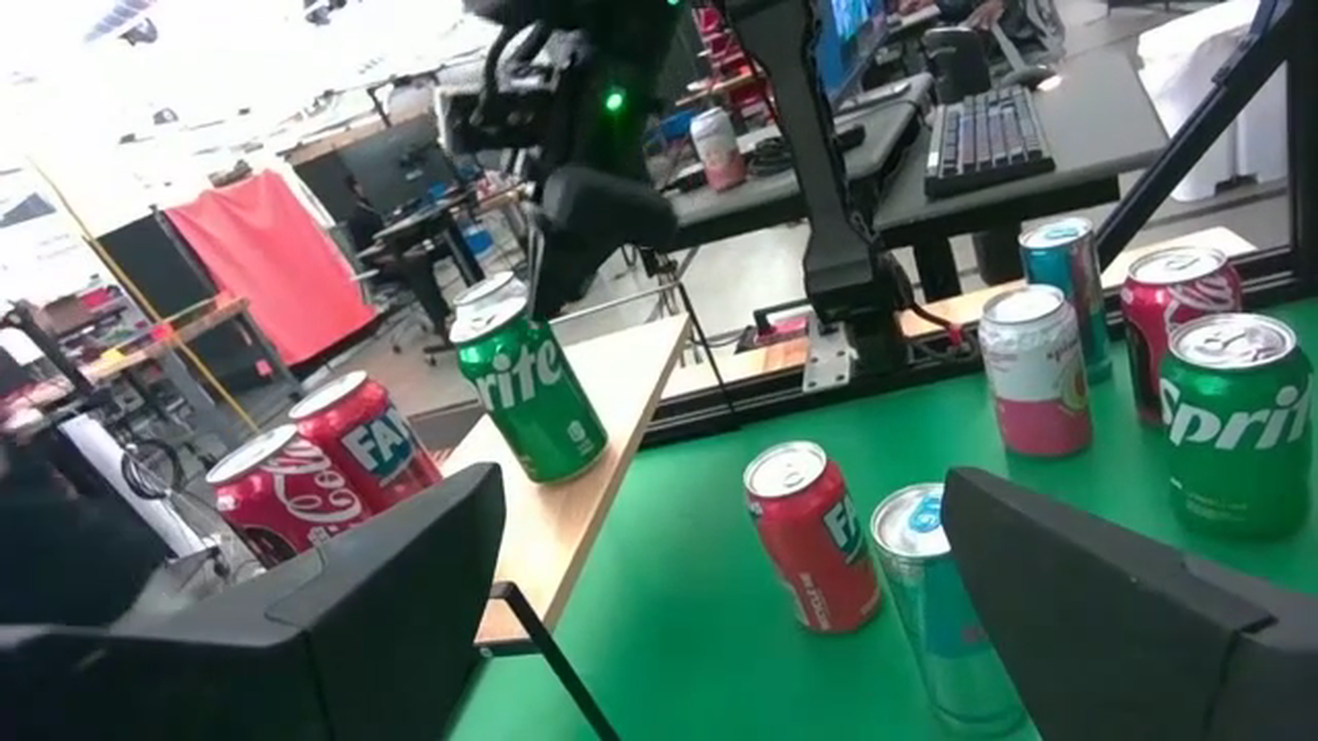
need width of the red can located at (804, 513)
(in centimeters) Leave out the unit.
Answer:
6.0
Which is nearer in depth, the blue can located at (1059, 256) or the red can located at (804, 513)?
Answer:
red can
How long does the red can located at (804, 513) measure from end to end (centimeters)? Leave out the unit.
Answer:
13.2
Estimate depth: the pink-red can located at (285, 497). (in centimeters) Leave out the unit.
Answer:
37.4
